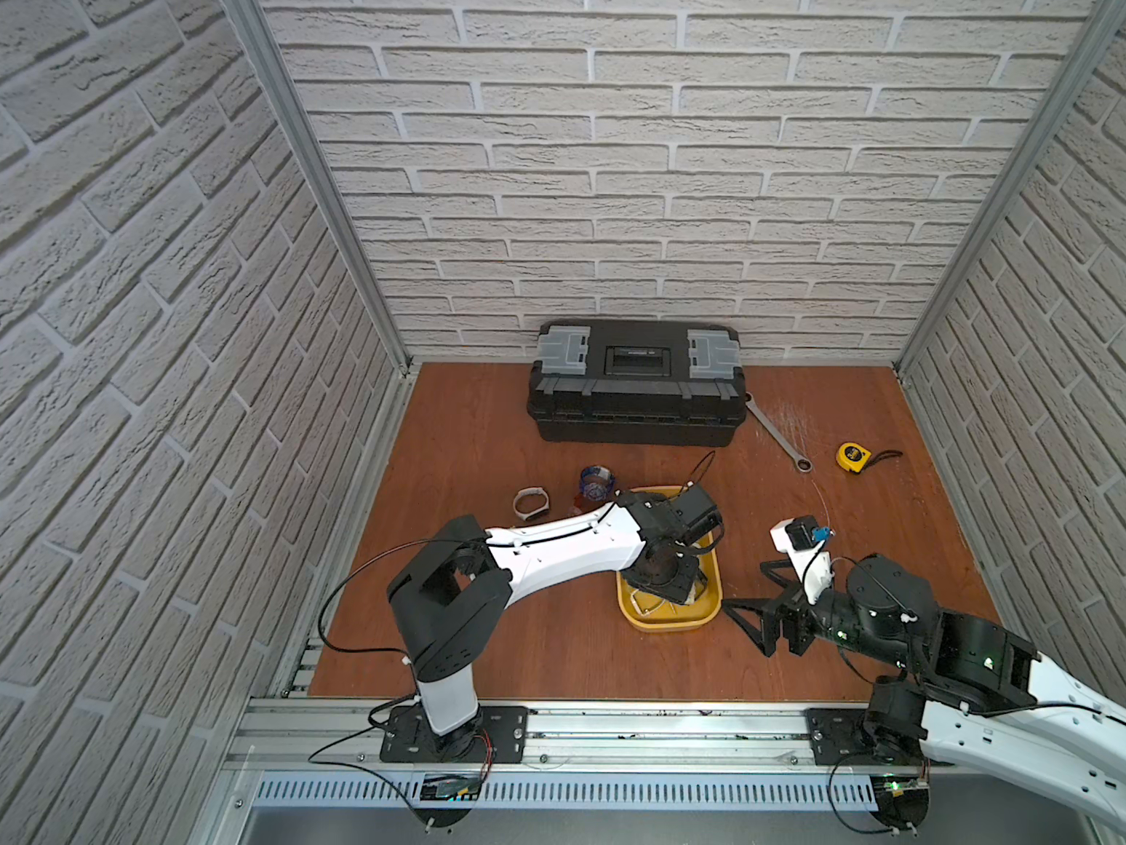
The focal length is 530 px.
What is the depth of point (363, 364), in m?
1.110
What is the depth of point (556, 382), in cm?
96.0
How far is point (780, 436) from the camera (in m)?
1.099
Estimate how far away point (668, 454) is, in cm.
107.5
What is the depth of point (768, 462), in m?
1.061
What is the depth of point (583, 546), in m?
0.537
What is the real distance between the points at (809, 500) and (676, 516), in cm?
44.4
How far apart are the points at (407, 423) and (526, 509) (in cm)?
34.5
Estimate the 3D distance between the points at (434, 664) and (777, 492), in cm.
72.9
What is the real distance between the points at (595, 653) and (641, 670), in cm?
7.6
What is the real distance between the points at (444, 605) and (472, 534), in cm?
7.2
